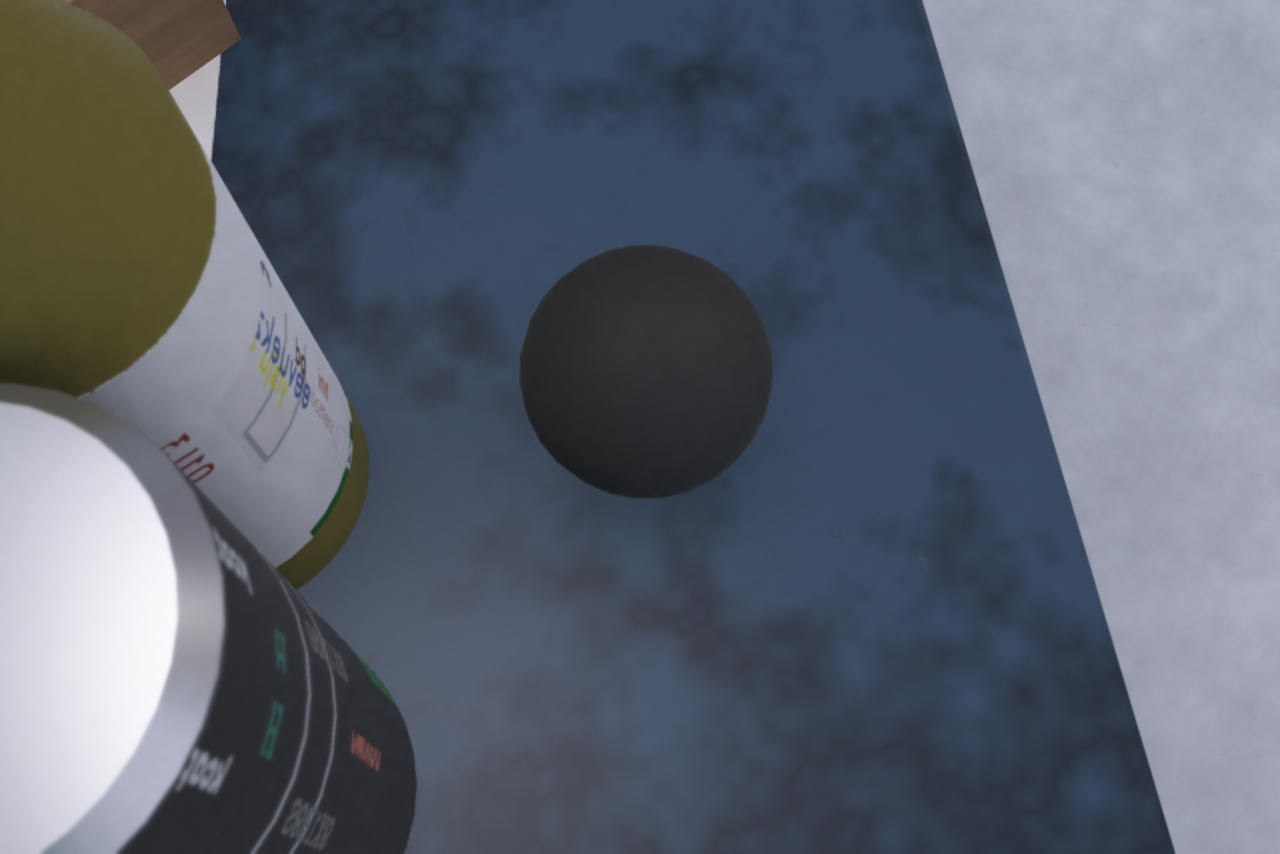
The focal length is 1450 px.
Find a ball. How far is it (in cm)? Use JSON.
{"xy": [646, 371], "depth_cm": 25.2}
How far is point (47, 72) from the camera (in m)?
0.173
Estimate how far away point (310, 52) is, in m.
0.339
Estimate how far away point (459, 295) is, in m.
0.312
